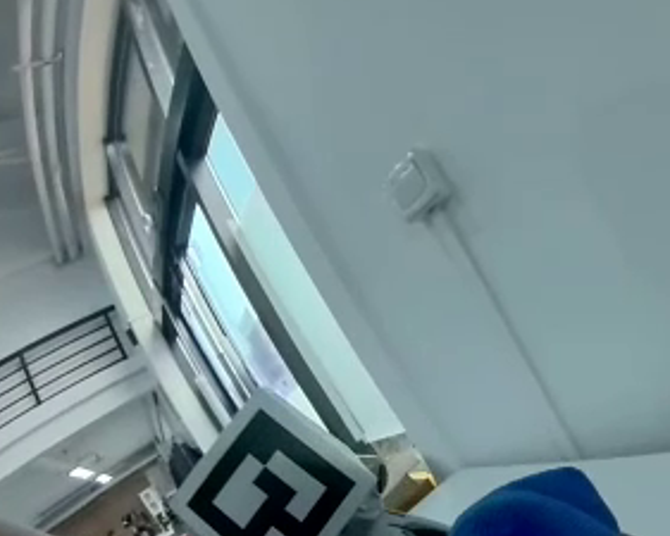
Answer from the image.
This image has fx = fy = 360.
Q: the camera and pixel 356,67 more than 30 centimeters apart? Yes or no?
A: yes
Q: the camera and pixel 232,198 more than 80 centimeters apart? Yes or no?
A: yes
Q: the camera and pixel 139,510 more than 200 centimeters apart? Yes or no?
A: yes
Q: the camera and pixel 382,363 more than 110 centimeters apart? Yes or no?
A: no
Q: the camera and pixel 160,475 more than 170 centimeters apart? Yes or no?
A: yes
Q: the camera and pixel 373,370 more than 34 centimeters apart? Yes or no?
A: yes
